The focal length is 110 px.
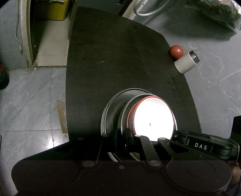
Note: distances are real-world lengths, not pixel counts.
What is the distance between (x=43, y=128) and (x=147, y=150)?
913mm

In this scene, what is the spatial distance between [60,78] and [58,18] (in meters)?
1.013

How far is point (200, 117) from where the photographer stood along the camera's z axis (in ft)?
1.204

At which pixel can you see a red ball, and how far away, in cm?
(176, 51), 39.0 cm

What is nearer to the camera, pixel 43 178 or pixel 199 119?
pixel 43 178

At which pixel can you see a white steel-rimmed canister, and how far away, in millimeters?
(186,62), 363 millimeters

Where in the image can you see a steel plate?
(110, 111)

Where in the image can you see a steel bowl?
(125, 110)

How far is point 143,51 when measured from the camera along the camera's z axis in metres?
0.335

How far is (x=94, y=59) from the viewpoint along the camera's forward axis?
0.231 meters

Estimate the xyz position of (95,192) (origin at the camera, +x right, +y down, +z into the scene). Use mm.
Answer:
(-10, 37, 35)

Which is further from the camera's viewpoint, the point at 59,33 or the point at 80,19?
the point at 59,33

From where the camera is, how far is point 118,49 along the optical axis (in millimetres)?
280

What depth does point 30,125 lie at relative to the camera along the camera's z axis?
663 mm

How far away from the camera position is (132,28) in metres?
0.369

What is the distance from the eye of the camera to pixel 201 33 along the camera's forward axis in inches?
12.46

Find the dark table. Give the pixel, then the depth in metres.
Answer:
(120, 60), 0.268 metres

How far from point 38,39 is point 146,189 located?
4.959 feet

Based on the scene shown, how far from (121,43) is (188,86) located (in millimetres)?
331

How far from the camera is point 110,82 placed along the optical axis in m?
0.230

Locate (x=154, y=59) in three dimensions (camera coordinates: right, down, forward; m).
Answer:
(0.111, -0.147, 0.346)

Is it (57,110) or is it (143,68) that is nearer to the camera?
(143,68)
